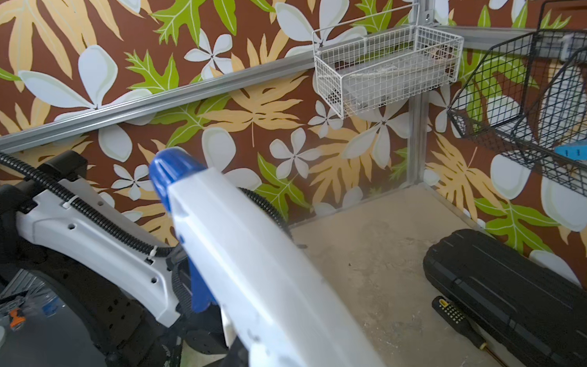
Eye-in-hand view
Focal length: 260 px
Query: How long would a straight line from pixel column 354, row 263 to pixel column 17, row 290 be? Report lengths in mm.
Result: 1008
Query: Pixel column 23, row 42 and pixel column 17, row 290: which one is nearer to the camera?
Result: pixel column 23, row 42
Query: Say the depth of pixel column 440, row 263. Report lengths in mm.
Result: 499
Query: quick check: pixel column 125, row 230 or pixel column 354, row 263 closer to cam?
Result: pixel column 125, row 230
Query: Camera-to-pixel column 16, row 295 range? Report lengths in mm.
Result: 780
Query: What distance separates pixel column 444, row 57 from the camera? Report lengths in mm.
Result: 558
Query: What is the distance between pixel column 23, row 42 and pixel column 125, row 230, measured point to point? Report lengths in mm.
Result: 471
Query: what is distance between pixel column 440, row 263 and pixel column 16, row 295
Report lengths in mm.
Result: 1142
